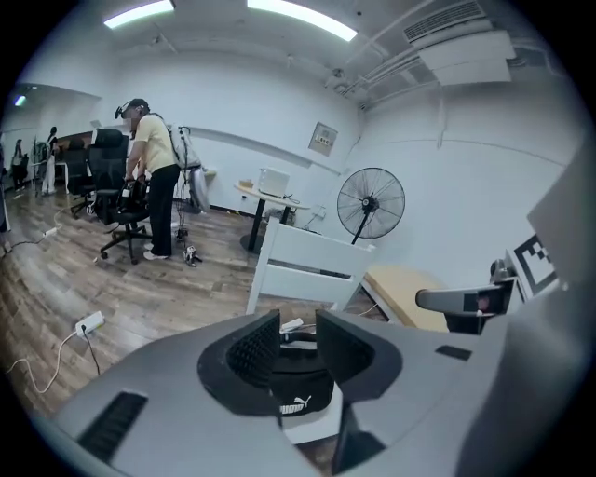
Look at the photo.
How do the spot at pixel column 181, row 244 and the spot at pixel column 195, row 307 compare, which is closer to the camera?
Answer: The spot at pixel column 195, row 307 is closer to the camera.
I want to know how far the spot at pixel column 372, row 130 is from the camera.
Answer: Depth: 205 cm.
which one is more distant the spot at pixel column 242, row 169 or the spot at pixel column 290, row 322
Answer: Farther: the spot at pixel column 242, row 169
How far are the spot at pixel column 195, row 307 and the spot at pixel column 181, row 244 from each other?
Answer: My estimate is 94 cm.
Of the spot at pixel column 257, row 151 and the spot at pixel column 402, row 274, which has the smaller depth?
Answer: The spot at pixel column 402, row 274 is the nearer one.
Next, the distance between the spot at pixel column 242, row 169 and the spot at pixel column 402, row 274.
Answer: About 297 cm.
